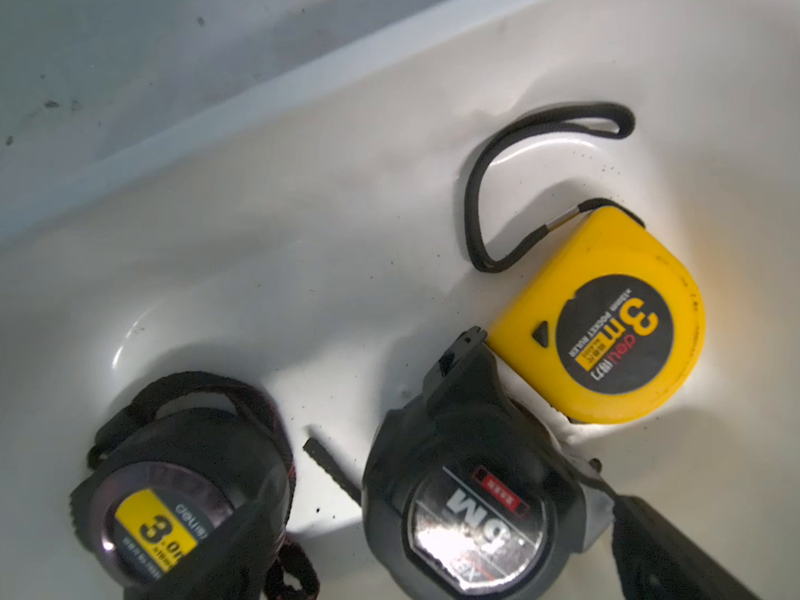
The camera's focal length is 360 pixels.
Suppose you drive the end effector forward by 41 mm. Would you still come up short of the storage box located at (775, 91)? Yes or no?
No.

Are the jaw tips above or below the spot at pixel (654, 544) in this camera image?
Above.

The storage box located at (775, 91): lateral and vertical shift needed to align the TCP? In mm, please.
74 mm to the right / 90 mm up.

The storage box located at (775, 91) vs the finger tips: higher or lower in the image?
Higher.

